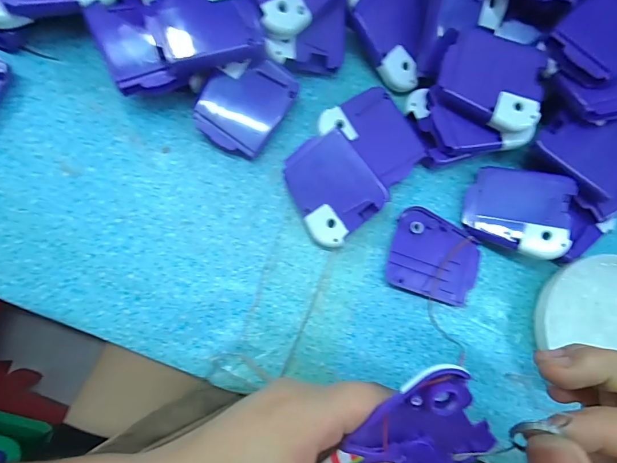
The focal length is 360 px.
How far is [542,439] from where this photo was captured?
121 millimetres

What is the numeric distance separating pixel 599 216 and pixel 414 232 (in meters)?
0.118

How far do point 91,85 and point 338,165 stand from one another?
164 millimetres

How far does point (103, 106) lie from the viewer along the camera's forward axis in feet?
0.777

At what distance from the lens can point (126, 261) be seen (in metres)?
0.219

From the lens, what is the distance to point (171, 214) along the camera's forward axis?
8.97 inches

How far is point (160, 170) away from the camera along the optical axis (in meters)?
0.232

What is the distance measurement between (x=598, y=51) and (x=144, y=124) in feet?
0.896

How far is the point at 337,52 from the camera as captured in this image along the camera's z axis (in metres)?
0.241

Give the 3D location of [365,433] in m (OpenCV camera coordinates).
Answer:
(0.024, 0.085, 0.145)

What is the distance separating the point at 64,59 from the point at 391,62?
0.208 m

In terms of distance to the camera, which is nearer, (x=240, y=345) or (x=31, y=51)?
(x=240, y=345)

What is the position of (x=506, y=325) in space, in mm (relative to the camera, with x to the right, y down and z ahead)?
(130, 62, 230)

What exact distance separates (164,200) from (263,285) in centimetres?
8.1

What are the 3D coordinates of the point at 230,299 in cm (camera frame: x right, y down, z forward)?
(-4.8, 4.2, 22.1)

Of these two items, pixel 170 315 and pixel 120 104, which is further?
pixel 120 104

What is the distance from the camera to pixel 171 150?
0.770 feet

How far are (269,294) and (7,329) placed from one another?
3.027 ft

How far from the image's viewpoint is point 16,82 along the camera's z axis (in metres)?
0.232

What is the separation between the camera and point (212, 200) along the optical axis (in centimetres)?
23.2

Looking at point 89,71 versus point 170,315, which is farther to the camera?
point 89,71
